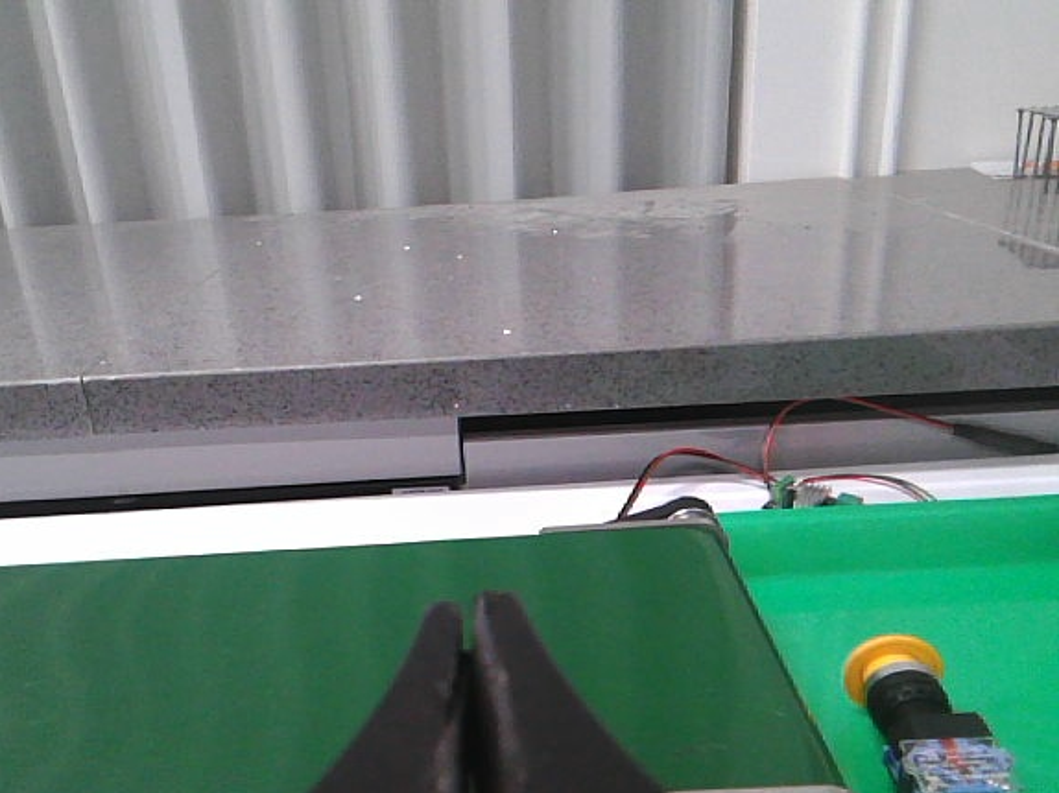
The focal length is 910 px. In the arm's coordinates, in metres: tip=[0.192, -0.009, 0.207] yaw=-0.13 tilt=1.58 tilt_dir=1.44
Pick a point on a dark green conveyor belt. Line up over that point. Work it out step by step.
Dark green conveyor belt: at (249, 685)
Where the gripper would land: below the picture
Error right in the picture ≈ -0.088 m
Error up in the picture ≈ 0.170 m
Picture right, in the arm's axes = (cos(yaw), sin(yaw)) = (cos(-0.13), sin(-0.13)) = (0.992, -0.130)
Picture up, in the arm's axes = (-sin(yaw), cos(yaw)) = (0.130, 0.992)
Move = error right × picture right + error up × picture up = -0.088 × (0.992, -0.130) + 0.170 × (0.130, 0.992) = (-0.065, 0.180) m
Goal = tip + move = (0.192, -0.009) + (-0.065, 0.180) = (0.127, 0.171) m
Length of the move = √((-0.065)² + 0.180²) = 0.191 m
Already lined up (within 0.02 m)? 0.191 ≥ 0.02, so no
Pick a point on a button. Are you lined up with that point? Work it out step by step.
Button: at (925, 740)
Where the gripper would land: below the picture
Error right in the picture ≈ 0.148 m
Error up in the picture ≈ 0.171 m
Picture right, in the arm's axes = (cos(yaw), sin(yaw)) = (cos(-0.13), sin(-0.13)) = (0.992, -0.130)
Picture up, in the arm's axes = (-sin(yaw), cos(yaw)) = (0.130, 0.992)
Move = error right × picture right + error up × picture up = 0.148 × (0.992, -0.130) + 0.171 × (0.130, 0.992) = (0.169, 0.150) m
Goal = tip + move = (0.192, -0.009) + (0.169, 0.150) = (0.361, 0.141) m
Length of the move = √(0.169² + 0.150²) = 0.226 m
Lined up (within 0.02 m)? 0.226 ≥ 0.02, so no
